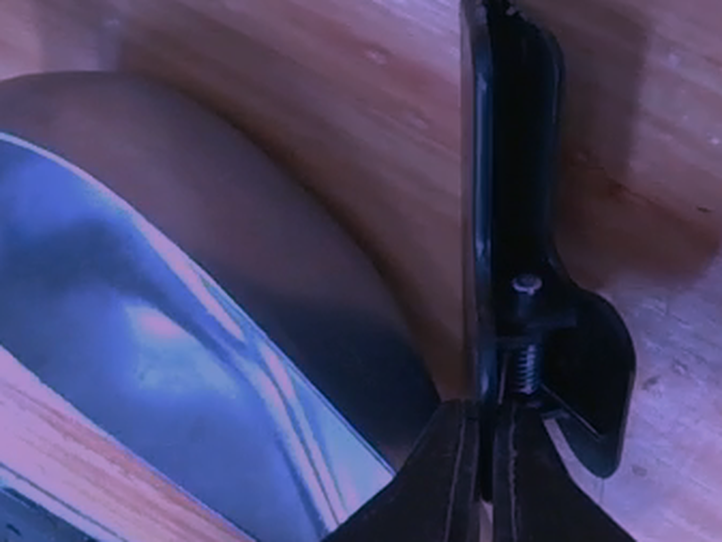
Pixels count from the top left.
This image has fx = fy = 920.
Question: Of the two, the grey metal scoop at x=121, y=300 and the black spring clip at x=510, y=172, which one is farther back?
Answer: grey metal scoop

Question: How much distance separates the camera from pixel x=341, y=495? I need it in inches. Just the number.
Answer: 8.1

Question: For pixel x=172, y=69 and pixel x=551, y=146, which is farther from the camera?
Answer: pixel x=172, y=69

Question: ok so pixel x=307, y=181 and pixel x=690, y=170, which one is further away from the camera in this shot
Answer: pixel x=307, y=181

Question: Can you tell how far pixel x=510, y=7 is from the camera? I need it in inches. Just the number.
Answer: 4.9

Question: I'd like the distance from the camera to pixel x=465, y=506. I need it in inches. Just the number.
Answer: 3.8

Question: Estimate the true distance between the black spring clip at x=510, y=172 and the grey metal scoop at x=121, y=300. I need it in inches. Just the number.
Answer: 4.2

